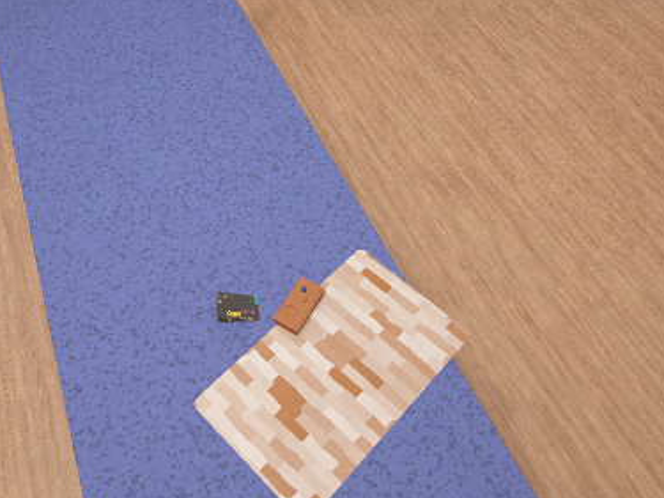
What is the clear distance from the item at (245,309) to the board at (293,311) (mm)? 24mm
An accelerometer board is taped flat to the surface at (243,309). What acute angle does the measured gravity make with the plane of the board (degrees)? 71°
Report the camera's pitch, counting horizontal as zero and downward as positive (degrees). 57°
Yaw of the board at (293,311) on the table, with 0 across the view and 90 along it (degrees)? 61°
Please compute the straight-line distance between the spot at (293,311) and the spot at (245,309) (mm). 84mm
